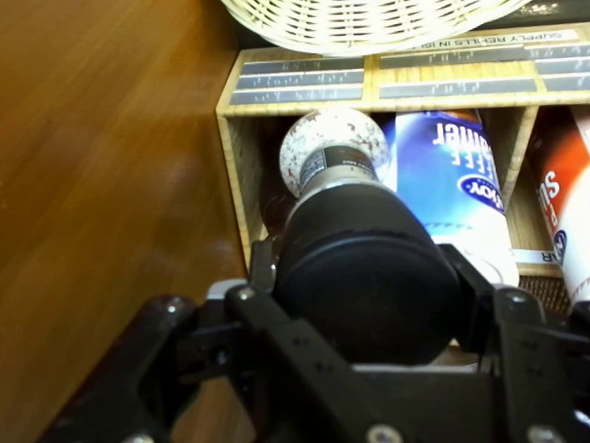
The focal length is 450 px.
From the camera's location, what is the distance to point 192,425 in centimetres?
27.4

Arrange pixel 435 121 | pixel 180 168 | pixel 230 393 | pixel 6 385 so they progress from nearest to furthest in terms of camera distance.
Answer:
pixel 6 385 < pixel 180 168 < pixel 435 121 < pixel 230 393

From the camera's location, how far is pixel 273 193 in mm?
346

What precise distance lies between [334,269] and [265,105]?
0.616 ft

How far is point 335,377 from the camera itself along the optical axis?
0.08 metres

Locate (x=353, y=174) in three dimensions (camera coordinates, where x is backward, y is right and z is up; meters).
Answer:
(-0.191, 0.024, 0.020)

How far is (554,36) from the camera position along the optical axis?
29.7 centimetres

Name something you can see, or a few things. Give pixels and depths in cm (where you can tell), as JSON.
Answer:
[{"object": "pale wooden box", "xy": [303, 109]}, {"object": "blue canister", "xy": [447, 166], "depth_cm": 25.3}, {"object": "wooden panel", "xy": [64, 185], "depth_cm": 15.5}, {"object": "wicker basket", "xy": [364, 27], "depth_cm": 28.6}]

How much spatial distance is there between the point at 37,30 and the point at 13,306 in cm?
8.8

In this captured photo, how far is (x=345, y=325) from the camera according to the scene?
5.57 inches

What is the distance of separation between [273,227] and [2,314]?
0.714 ft

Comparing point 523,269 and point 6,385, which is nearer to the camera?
point 6,385

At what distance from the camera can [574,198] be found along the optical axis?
25.7 cm

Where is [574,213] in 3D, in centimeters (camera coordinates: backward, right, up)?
(-25.3, 15.2, 0.5)

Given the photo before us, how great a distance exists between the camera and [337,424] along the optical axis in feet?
0.24

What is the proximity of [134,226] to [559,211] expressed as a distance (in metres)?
0.23

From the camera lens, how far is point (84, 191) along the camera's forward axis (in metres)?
0.17

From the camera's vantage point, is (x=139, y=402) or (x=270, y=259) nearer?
(x=139, y=402)
